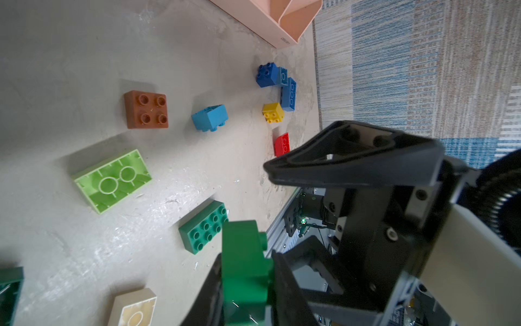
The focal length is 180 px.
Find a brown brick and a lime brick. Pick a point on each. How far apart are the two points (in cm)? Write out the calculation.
Brown brick: at (146, 109), depth ≈ 16.8 cm
Lime brick: at (111, 180), depth ≈ 14.6 cm
Gap in the image plane ≈ 6.1 cm
Depth gap = 16.8 − 14.6 = 2.2 cm
Total distance = √(gap in the image plane² + depth gap²) = √(6.1² + 2.2²) = 6.5 cm
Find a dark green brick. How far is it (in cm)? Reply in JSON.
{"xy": [243, 262], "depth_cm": 7.9}
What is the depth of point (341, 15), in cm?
56.4
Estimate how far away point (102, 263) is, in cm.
15.9
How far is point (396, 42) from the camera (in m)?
0.510
